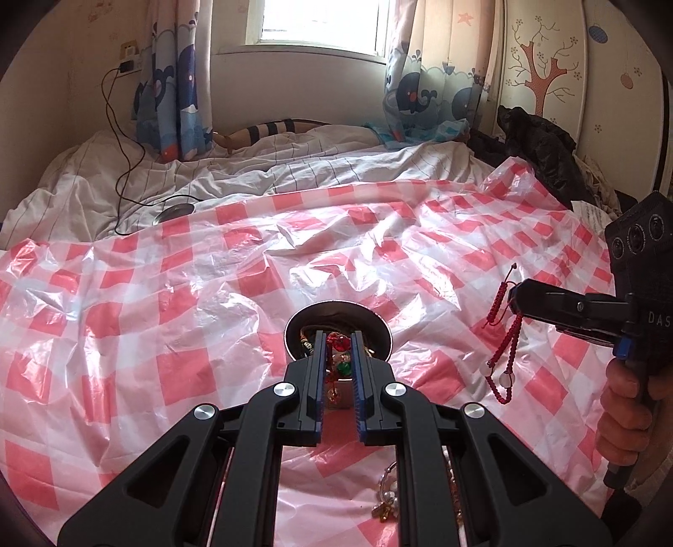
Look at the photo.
Input: Is the gap between the camera and the surface at (349, 292) smaller than 27 inches?
Output: yes
Input: The surface at (409, 189) closer than the surface at (429, 325)?
Output: no
Input: Depth of the surface at (513, 289) from the viewer? Measure in inches. No need to be exact.
Output: roughly 5 inches
Input: From the viewpoint of this shot, is the surface at (287, 479) under 10 inches away?
Output: yes
Input: What is the depth value of the surface at (214, 163)? Measure in inches. No need to be exact.
Output: roughly 26 inches
Input: Find the depth of the surface at (425, 83). Measure in inches. No need to be exact.
Output: roughly 38 inches
Input: If you measured straight from the surface at (214, 163) to the surface at (409, 189) with a ruler, what would you get? Measure in inches. No need to be exact.
Output: roughly 22 inches
